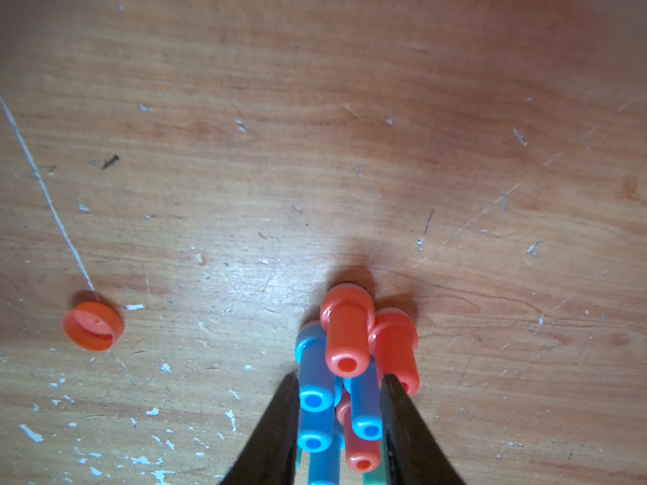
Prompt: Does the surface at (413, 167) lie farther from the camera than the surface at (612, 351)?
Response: No

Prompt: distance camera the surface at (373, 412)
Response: Somewhere near 12.3 centimetres.

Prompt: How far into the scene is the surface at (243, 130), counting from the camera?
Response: Its depth is about 10.8 centimetres.

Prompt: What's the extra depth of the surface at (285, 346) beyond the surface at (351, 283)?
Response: 2.4 centimetres behind.

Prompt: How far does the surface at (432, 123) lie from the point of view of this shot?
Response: Close to 10.1 centimetres.

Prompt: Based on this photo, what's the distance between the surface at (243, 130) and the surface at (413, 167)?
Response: Roughly 6.9 centimetres in a straight line.

